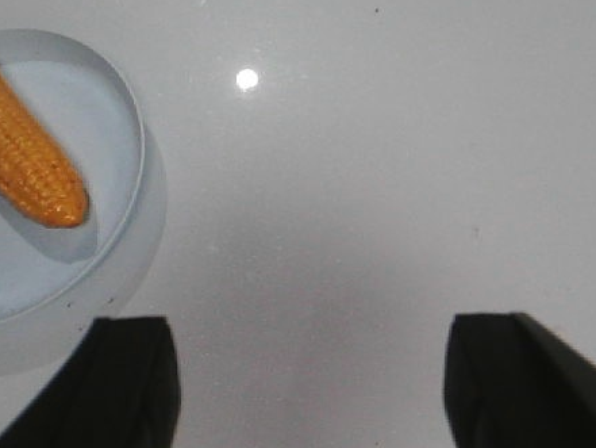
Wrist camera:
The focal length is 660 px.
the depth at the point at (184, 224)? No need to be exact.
15 inches
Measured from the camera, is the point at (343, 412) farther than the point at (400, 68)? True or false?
False
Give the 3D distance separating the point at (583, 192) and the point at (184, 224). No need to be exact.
9 inches
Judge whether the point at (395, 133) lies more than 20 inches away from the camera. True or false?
False
